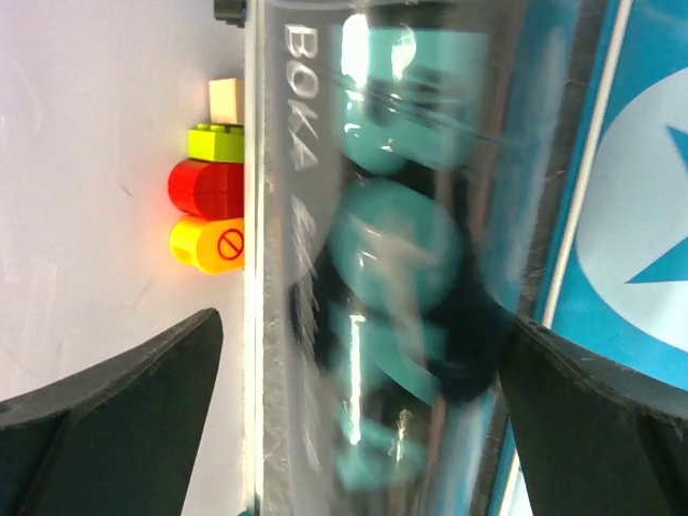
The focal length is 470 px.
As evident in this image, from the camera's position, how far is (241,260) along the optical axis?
0.348 metres

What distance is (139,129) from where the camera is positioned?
0.303 meters

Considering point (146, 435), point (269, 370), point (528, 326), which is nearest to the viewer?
point (146, 435)

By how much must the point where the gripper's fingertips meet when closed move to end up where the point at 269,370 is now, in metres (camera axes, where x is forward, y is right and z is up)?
(0.161, -0.054, -0.056)

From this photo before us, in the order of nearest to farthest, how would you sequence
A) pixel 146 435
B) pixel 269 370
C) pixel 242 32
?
pixel 146 435 → pixel 269 370 → pixel 242 32

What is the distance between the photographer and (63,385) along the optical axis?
0.290 feet

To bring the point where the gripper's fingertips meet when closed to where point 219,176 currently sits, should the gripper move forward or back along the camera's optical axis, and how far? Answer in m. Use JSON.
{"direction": "forward", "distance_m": 0.172}

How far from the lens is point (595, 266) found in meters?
0.154

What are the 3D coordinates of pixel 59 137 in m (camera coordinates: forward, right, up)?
(0.271, -0.163, 0.069)

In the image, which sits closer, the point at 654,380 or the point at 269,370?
the point at 654,380

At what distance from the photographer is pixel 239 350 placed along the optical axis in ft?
1.257

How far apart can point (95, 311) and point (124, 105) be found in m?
0.134

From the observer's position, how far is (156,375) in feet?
0.333

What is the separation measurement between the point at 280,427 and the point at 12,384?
0.535 feet

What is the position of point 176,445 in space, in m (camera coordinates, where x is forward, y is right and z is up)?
(0.112, -0.040, -0.045)

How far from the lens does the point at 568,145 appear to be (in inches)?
6.02

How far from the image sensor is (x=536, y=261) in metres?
0.167

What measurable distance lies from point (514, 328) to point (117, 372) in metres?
0.097

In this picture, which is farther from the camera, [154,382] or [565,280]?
[565,280]

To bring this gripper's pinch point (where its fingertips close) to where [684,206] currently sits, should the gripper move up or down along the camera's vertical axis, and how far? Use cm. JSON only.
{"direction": "up", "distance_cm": 3.4}

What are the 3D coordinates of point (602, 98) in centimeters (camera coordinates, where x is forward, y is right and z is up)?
(14.3, 8.2, 5.1)

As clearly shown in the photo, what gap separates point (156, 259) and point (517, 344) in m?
0.278

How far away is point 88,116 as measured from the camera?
0.918 feet

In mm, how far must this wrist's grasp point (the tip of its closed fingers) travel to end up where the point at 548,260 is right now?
73

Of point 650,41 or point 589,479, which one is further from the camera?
point 650,41

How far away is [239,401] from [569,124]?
0.332 m

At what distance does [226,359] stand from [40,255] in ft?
0.510
